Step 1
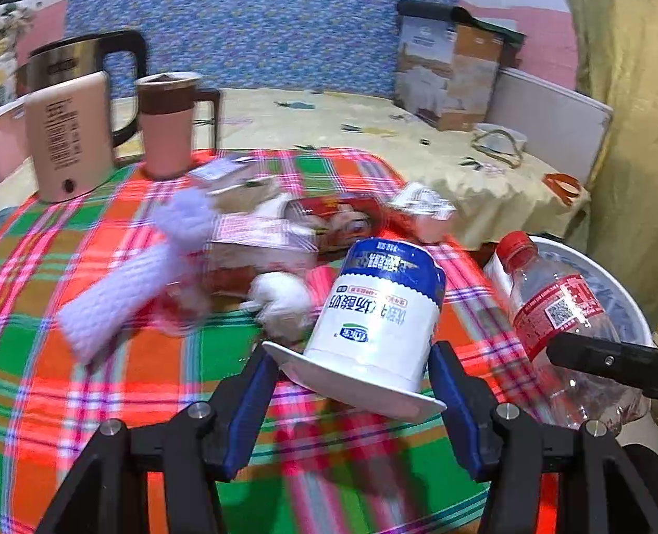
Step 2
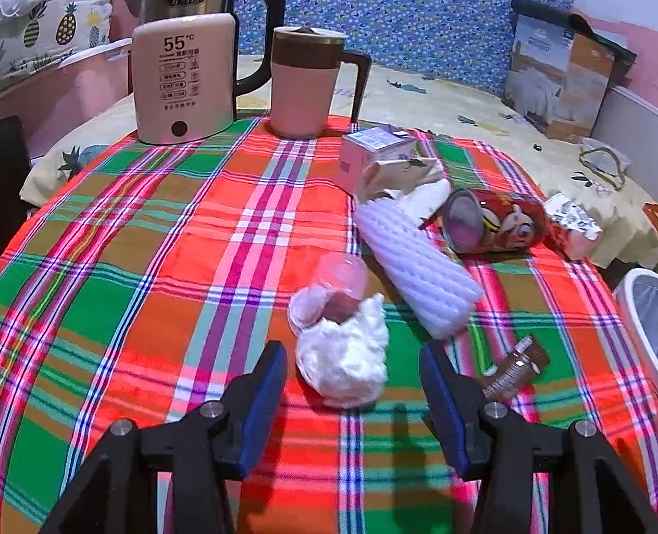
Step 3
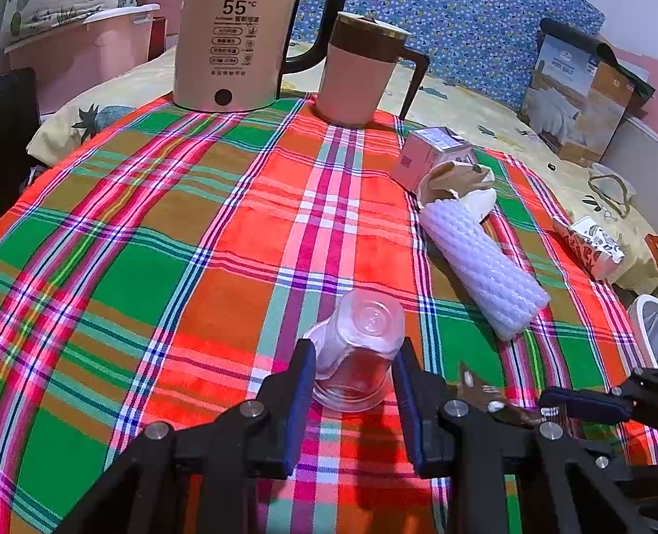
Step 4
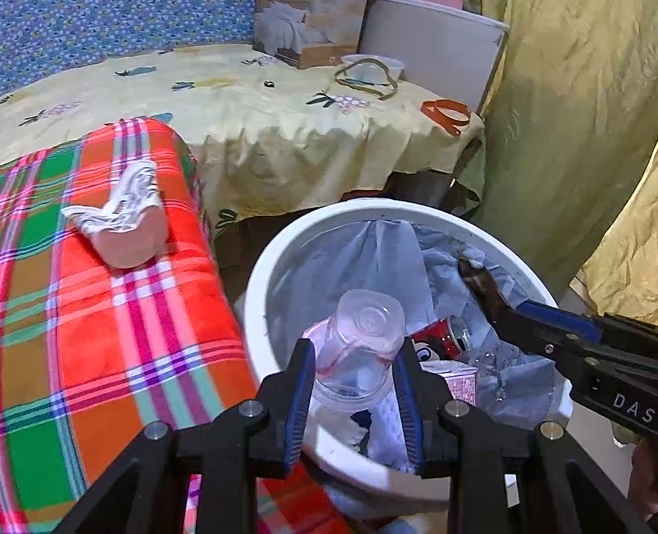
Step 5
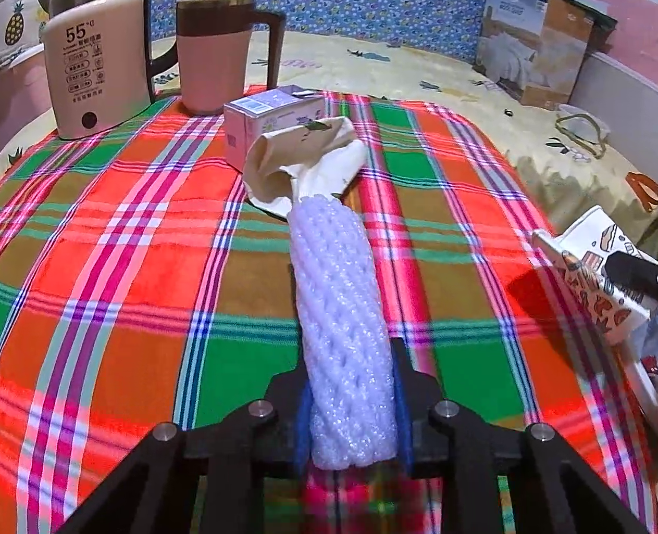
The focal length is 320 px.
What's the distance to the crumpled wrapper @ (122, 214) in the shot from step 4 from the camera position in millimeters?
169
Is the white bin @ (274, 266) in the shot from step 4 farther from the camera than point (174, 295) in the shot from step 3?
Yes
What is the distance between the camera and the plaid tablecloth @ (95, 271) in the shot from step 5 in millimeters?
153
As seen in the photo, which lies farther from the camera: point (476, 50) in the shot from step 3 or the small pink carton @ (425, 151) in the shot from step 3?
point (476, 50) in the shot from step 3
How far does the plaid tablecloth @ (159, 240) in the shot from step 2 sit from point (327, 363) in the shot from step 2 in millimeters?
163
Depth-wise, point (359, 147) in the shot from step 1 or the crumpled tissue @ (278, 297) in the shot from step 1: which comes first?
crumpled tissue @ (278, 297) in the shot from step 1
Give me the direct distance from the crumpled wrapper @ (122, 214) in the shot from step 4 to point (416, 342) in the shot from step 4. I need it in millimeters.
270
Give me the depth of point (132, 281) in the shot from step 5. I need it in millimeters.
153
